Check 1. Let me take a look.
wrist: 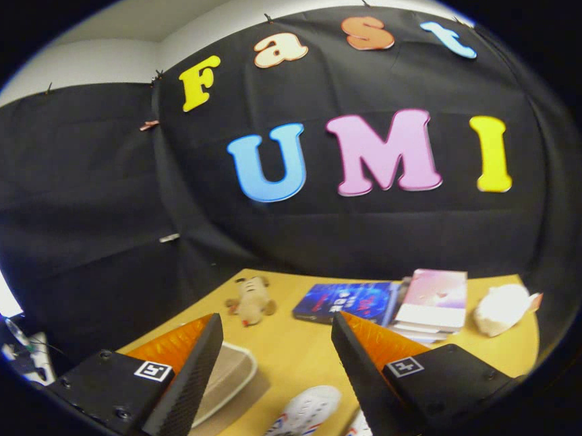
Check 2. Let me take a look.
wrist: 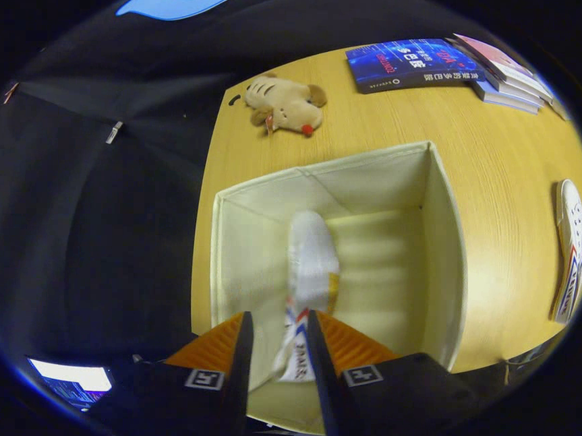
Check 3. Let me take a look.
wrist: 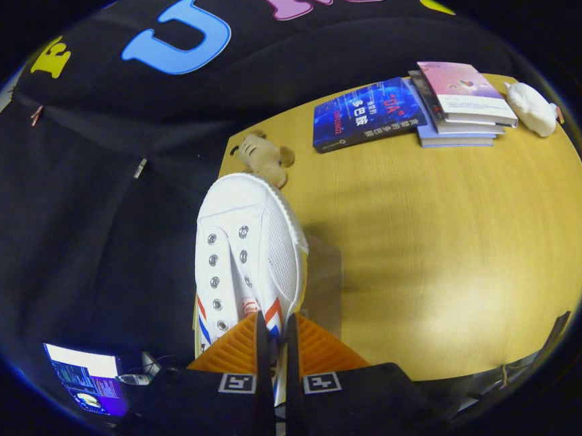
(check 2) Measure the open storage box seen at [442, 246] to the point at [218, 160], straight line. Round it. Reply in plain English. The straight-line distance between the open storage box seen at [442, 246] and the point at [218, 160] is 0.50 metres.
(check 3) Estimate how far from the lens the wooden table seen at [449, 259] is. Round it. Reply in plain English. The camera is separated from the wooden table seen at [449, 259] by 0.28 metres.
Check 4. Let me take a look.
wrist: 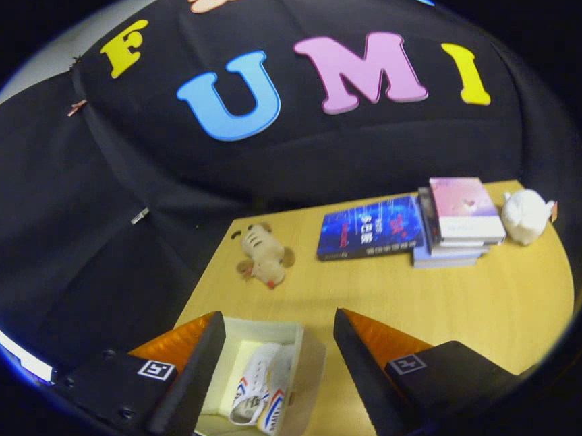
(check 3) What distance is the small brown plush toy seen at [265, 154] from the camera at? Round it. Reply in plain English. The small brown plush toy seen at [265, 154] lies at roughly 0.55 metres from the camera.
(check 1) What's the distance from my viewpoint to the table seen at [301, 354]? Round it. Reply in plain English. The scene depth at the table seen at [301, 354] is 0.44 metres.
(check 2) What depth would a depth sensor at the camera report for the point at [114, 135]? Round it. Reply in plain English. Seen from the camera, the point at [114, 135] lies at a depth of 0.60 metres.
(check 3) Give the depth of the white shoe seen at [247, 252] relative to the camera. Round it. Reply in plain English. Relative to the camera, the white shoe seen at [247, 252] sits at a depth of 0.14 metres.
